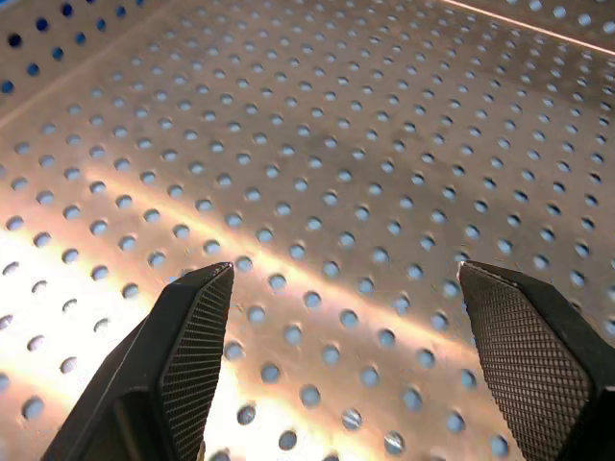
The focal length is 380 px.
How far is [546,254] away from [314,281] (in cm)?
11.1

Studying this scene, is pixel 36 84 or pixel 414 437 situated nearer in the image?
pixel 414 437

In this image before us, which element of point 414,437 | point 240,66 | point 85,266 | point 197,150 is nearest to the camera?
point 414,437

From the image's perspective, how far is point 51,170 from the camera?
7.48 inches

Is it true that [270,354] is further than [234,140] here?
No

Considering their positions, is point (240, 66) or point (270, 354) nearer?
point (270, 354)

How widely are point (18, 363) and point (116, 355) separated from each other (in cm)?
11.2

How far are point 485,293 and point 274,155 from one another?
13.8 centimetres

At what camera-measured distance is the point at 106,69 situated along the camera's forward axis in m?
0.229

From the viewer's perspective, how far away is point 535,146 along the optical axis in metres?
0.216

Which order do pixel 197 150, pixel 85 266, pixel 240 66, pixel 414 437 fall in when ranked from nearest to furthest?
pixel 414 437 < pixel 85 266 < pixel 197 150 < pixel 240 66

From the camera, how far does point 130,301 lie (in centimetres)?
15.7

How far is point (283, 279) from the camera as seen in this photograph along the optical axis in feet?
0.543

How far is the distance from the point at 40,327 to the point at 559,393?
0.170 meters

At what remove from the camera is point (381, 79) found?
9.46 inches

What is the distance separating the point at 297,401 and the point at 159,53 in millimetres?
223

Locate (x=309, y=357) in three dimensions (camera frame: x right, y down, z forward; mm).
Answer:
(3, 49, 148)

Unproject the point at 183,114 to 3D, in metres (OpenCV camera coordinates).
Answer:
(-0.068, -0.066, 0.214)

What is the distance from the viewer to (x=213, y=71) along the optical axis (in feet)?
0.773

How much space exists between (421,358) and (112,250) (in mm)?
140

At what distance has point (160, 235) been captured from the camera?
17.4cm

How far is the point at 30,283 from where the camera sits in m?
0.159

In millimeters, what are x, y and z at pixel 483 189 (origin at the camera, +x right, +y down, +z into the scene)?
(95, -22, 197)
